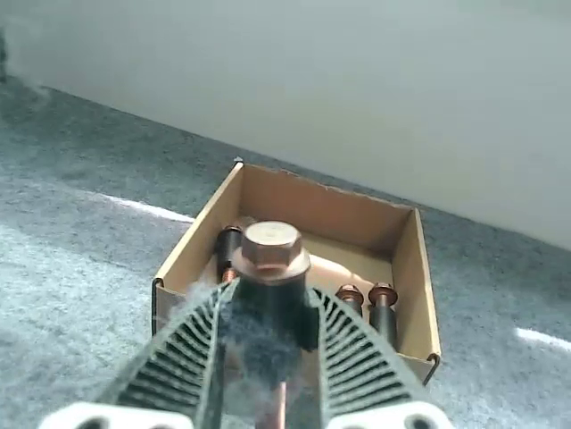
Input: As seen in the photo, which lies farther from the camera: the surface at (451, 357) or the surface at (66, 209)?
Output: The surface at (66, 209).
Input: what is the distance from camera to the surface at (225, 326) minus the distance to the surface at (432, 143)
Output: Approx. -0.313 m.
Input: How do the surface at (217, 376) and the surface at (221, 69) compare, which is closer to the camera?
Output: The surface at (217, 376).
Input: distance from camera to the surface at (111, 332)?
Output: Approx. 0.234 m.
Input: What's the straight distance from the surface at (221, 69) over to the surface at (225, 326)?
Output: Approx. 0.388 m.
